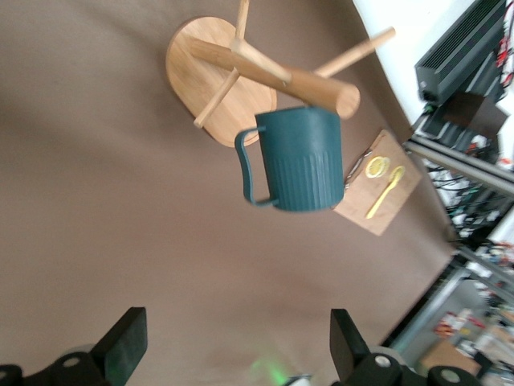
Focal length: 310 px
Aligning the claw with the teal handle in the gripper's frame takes 0.4 in left and 4.2 in up.
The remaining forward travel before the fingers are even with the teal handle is 5.9 in.
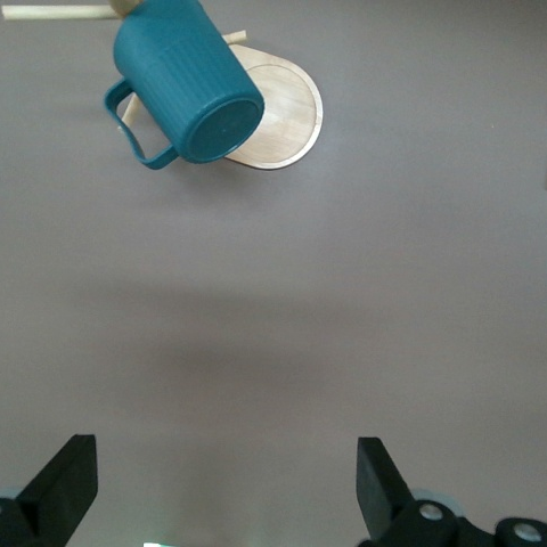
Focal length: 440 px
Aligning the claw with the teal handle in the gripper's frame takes 3.9 in left and 7.7 in up.
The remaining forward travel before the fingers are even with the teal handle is 8.1 in.
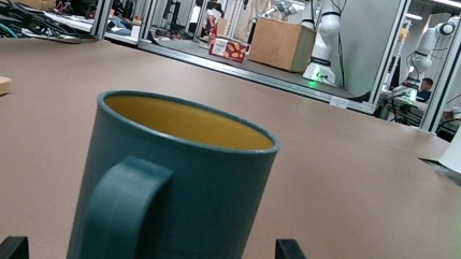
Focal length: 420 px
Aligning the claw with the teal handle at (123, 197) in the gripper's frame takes 0.3 in left and 1.2 in up.
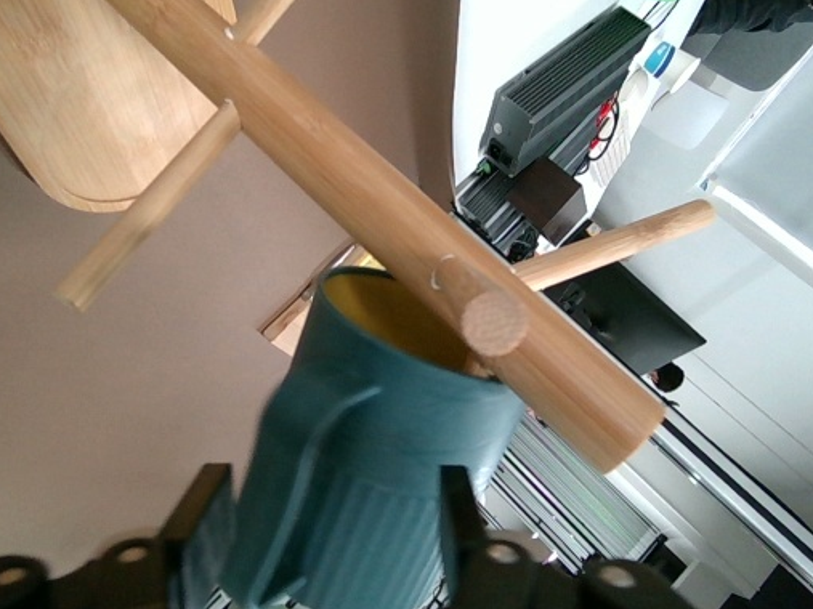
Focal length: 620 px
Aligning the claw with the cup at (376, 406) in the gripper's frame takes 0.4 in right and 0.9 in up.
